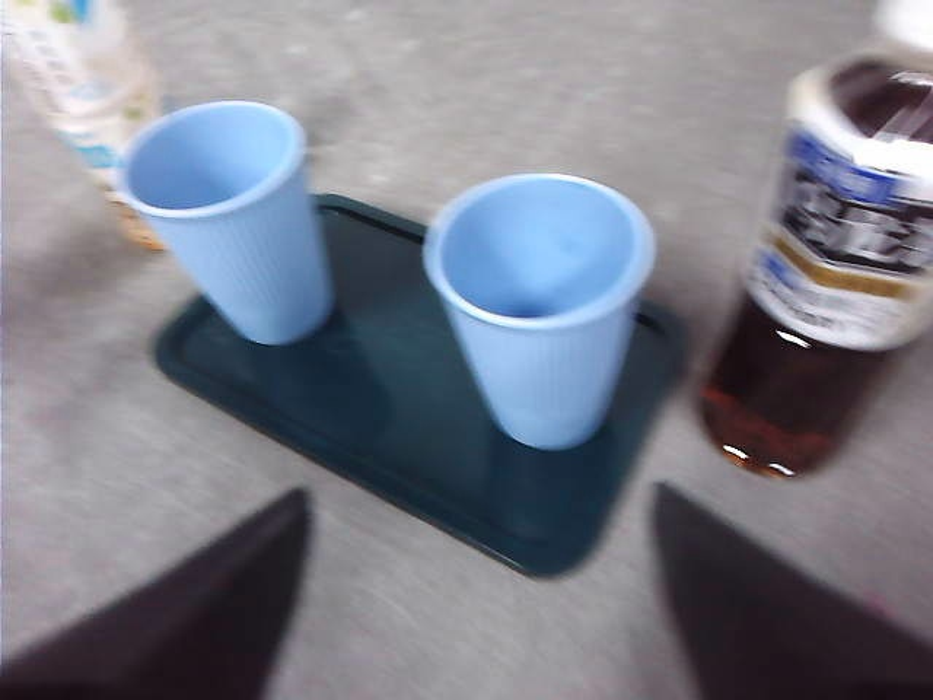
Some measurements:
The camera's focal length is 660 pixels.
Tell me the end-effector-frame translation to the label at pixel (x=843, y=255). -> 11 cm to the right; 3 cm up; 9 cm forward
Tell me the end-effector-frame translation to the bottle at pixel (x=82, y=69). -> 19 cm to the left; 8 cm up; 24 cm forward
In this image, is the tray at pixel (x=373, y=397) less than 10 cm from the tips of the fingers? Return a boolean. -> false
